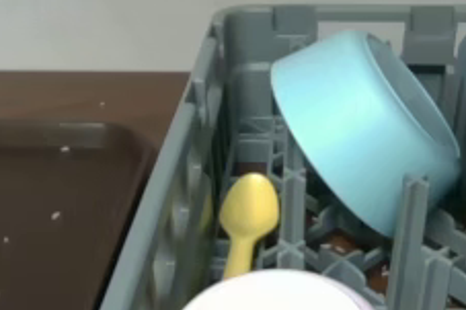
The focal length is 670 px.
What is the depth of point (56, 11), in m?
0.610
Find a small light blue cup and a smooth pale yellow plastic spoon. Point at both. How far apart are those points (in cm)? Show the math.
Small light blue cup: pixel (368, 126), depth ~ 31.4 cm
Smooth pale yellow plastic spoon: pixel (249, 212), depth ~ 37.1 cm
Gap in the image plane ~ 6.9 cm
Depth gap = 37.1 - 31.4 = 5.7 cm
Distance = sqrt(gap in the image plane**2 + depth gap**2) = sqrt(6.9**2 + 5.7**2) = 8.9 cm
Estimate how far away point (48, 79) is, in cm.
61.9
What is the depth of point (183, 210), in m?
0.298
